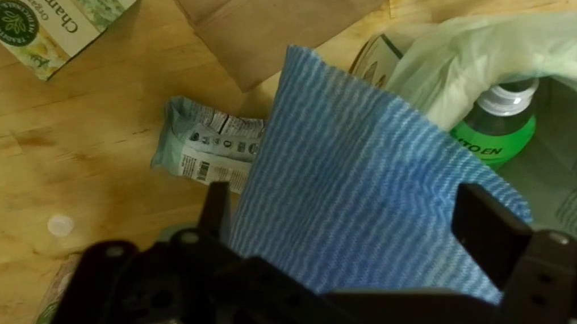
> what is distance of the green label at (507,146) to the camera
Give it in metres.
0.277 metres
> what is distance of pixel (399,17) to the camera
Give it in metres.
0.401 metres
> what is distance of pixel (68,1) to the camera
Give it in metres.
0.265 metres
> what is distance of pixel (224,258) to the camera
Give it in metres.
0.103 metres
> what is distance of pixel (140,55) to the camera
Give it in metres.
0.394 metres
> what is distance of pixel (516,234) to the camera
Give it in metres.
0.130 metres
